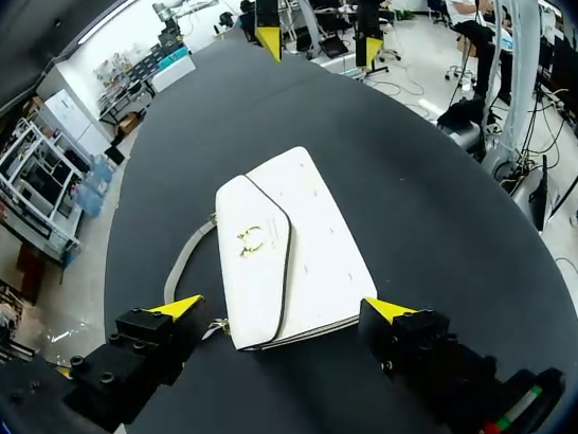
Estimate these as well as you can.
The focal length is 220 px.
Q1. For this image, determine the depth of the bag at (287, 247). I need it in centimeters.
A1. Around 20.2 centimeters

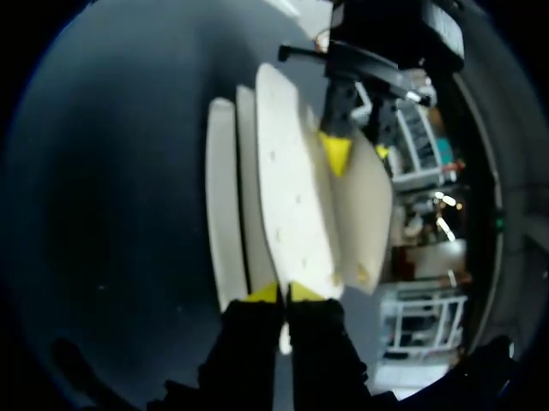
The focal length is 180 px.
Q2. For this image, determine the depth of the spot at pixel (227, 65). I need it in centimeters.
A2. Around 15.5 centimeters

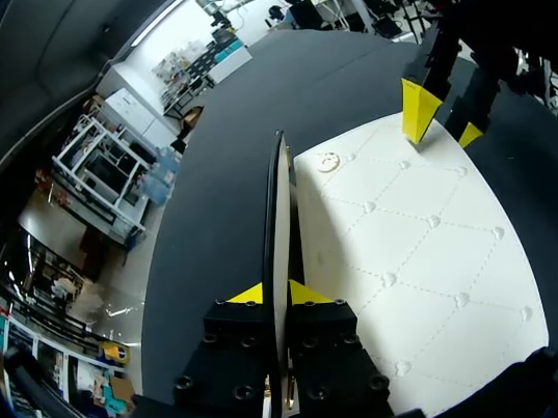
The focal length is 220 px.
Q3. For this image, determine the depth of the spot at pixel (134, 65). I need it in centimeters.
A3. Around 369.3 centimeters

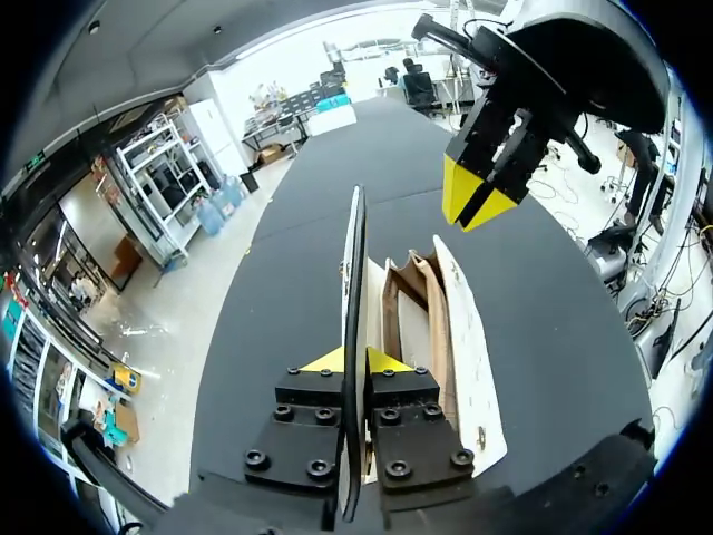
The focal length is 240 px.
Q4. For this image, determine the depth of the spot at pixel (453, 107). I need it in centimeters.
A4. Around 361.0 centimeters

